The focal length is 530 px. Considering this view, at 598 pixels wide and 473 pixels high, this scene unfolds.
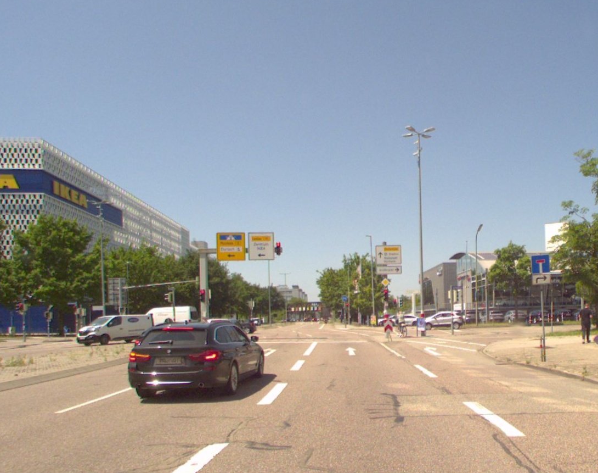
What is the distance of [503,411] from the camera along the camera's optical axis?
772cm

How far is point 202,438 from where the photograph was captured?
274 inches

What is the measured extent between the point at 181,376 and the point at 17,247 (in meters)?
71.0

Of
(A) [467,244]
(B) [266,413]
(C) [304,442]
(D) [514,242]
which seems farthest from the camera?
(A) [467,244]

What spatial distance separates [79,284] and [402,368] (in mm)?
65754

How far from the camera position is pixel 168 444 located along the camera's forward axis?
6678 millimetres

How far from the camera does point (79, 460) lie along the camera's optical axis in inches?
248

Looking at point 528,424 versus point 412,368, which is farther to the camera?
point 412,368

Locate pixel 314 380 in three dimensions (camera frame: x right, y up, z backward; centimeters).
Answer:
(44, -347, -1293)

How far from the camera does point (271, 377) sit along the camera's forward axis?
13.7 meters

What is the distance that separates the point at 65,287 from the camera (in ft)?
237

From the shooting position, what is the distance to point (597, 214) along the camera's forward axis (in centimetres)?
3100

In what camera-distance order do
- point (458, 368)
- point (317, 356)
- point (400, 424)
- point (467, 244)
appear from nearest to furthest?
point (400, 424)
point (458, 368)
point (317, 356)
point (467, 244)

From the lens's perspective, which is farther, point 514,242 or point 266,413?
point 514,242

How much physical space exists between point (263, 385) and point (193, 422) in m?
4.17

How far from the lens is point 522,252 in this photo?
4972 cm

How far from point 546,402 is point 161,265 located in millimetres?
79255

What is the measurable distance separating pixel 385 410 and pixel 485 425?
2.07 m

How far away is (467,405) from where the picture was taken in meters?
8.43

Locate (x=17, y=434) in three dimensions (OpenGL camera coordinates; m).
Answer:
(-3.81, -2.78, -8.11)

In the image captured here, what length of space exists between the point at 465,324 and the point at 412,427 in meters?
44.3

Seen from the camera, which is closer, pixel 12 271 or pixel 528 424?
pixel 528 424

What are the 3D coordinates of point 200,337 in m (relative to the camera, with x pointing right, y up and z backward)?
(-1.72, -1.87, -10.28)
